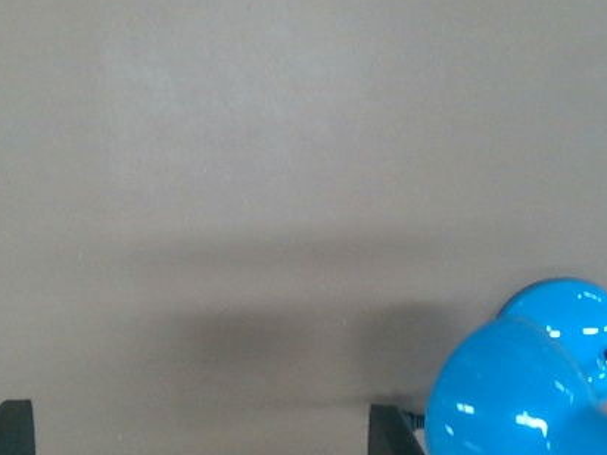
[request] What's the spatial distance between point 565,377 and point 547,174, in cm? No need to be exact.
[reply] 27 cm
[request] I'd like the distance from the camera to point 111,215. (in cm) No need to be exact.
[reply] 54 cm
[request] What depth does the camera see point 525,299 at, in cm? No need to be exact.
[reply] 58 cm
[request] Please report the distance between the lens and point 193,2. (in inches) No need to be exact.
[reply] 20 in
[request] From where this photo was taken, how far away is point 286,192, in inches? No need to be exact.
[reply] 22 in
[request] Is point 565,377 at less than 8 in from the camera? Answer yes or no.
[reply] No
